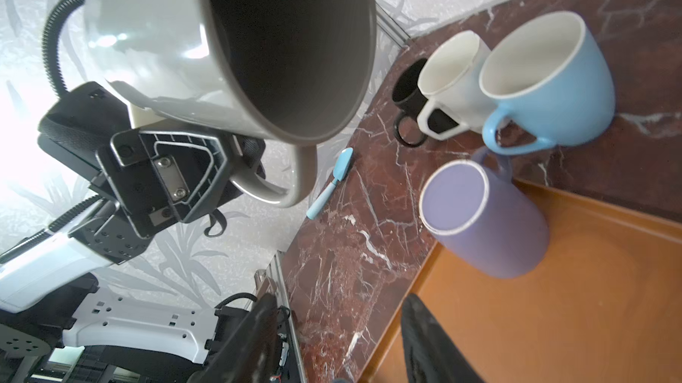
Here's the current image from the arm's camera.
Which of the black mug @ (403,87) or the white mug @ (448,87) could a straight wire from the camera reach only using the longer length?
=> the black mug
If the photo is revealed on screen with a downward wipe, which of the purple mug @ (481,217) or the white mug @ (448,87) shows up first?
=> the white mug
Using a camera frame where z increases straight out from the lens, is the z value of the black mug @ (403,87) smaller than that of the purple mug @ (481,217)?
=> no
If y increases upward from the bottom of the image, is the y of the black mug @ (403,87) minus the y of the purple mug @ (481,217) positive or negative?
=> positive
